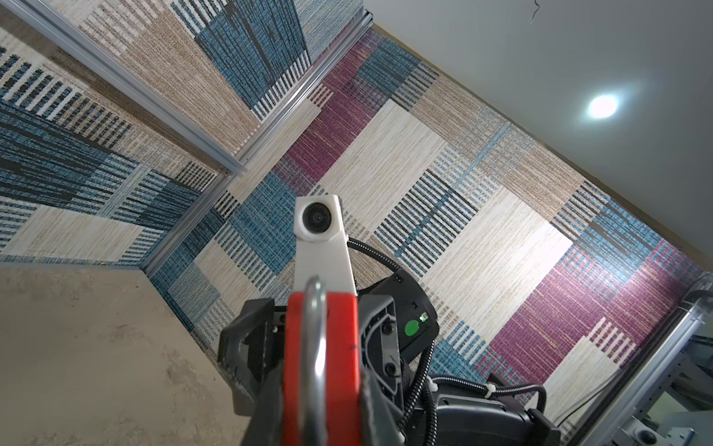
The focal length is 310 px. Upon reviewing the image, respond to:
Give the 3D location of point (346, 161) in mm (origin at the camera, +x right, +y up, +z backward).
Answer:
(-33, 159, -843)

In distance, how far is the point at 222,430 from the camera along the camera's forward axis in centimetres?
61.9

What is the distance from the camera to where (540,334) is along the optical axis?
75.6 cm

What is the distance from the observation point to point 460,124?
0.825 m

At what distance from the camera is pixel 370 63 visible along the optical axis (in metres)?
0.878

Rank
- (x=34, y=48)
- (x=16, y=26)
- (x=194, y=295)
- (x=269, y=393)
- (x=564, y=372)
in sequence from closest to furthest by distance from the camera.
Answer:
(x=269, y=393) < (x=16, y=26) < (x=34, y=48) < (x=564, y=372) < (x=194, y=295)

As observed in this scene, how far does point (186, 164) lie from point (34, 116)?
0.318 meters

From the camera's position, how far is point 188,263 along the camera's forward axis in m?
0.855

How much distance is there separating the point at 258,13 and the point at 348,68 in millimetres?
336

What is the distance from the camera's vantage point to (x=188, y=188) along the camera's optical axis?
79.2 cm

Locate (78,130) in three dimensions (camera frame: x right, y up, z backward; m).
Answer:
(-0.476, 0.148, -0.478)

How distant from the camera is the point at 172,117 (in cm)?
54.3

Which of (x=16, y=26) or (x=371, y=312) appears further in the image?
(x=16, y=26)

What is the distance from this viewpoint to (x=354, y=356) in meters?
0.083

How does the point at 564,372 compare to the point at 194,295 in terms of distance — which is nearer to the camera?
the point at 564,372

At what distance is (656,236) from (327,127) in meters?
0.819

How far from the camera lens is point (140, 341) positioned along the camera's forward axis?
0.611 m

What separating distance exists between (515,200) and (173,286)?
946 mm

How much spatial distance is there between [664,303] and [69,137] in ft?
4.040

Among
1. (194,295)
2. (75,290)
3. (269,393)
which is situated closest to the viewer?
(269,393)

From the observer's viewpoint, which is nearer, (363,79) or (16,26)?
(16,26)

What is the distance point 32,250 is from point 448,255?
890mm

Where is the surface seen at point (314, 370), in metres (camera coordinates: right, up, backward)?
(-0.011, -0.034, -0.077)
